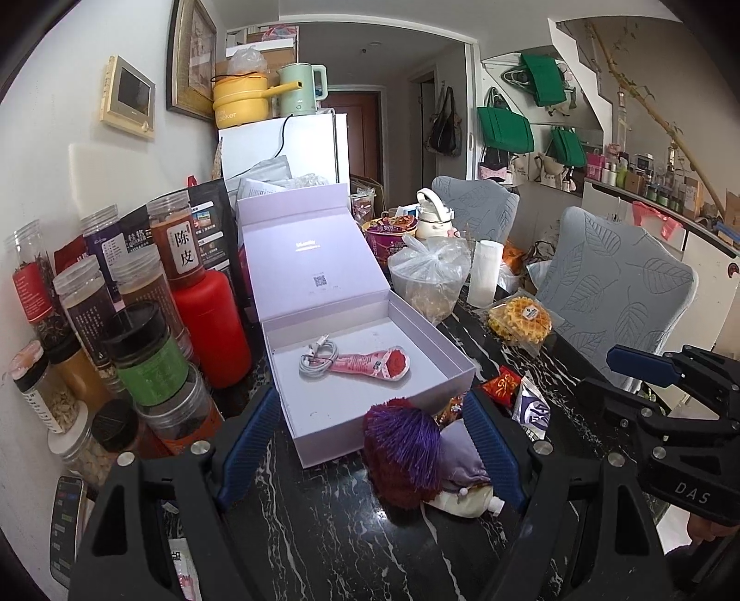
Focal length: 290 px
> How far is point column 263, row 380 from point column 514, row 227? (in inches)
97.8
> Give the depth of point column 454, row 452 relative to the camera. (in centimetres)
22.8
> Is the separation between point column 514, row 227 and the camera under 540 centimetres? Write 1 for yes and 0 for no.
1
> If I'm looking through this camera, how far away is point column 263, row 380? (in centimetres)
38.5
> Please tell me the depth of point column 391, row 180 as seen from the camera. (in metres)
3.610
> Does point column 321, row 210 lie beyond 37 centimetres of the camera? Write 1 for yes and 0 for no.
1
